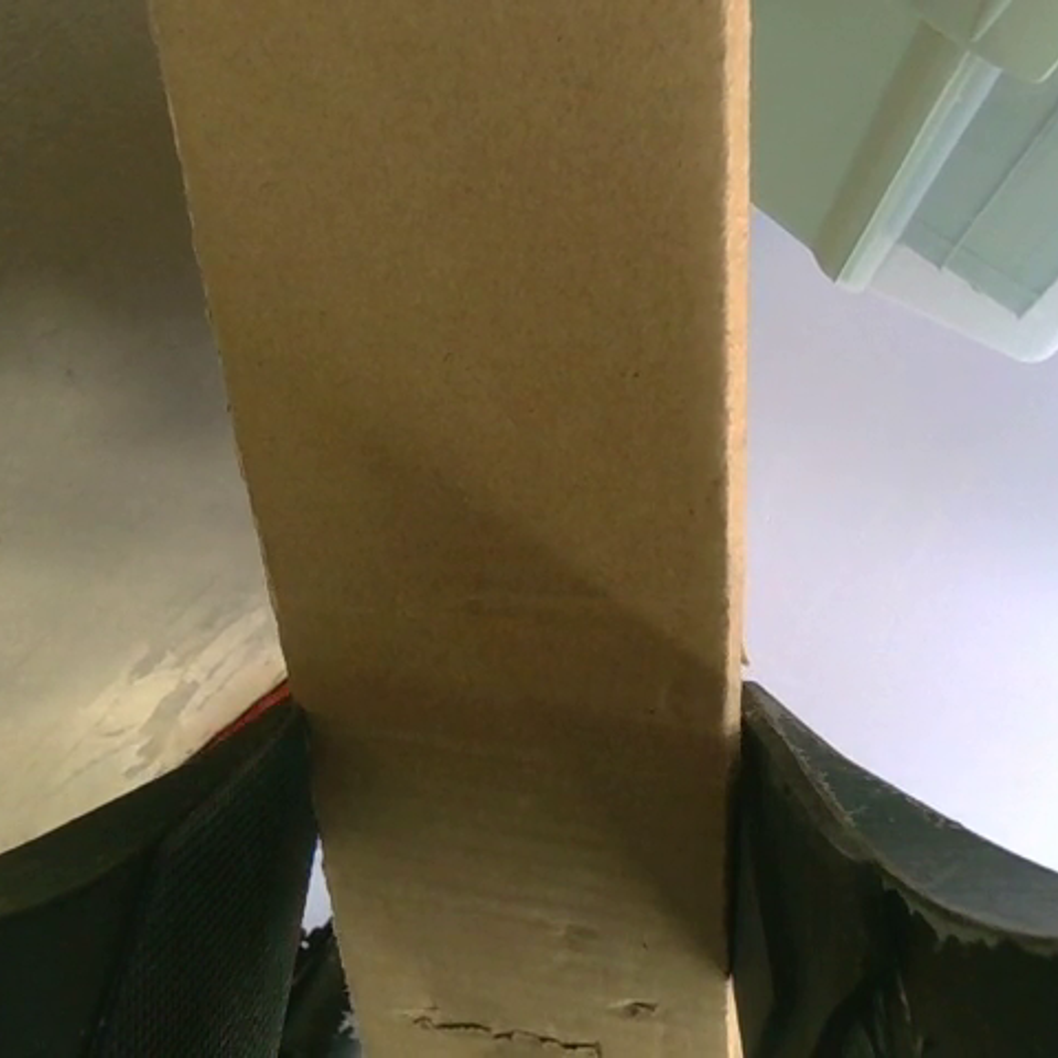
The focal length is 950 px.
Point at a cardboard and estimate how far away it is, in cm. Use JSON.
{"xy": [463, 159], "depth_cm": 9.2}
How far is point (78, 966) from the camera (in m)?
0.067
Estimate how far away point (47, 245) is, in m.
0.177
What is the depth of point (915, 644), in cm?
79.4
